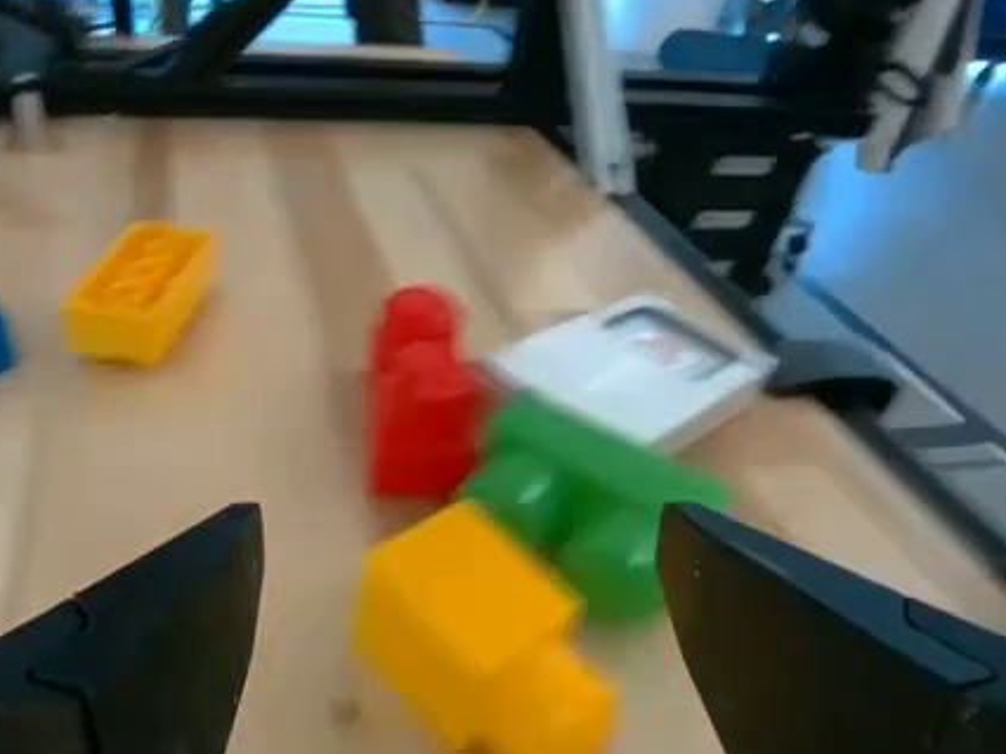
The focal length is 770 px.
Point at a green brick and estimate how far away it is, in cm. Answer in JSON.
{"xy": [589, 507], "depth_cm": 19.9}
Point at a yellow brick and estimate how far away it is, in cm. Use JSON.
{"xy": [482, 648], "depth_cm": 15.3}
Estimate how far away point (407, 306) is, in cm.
23.9
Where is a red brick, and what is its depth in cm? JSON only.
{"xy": [421, 395], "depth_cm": 21.0}
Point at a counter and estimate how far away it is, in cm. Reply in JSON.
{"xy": [284, 258], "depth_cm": 33.2}
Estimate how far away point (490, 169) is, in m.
0.442
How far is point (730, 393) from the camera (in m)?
0.254
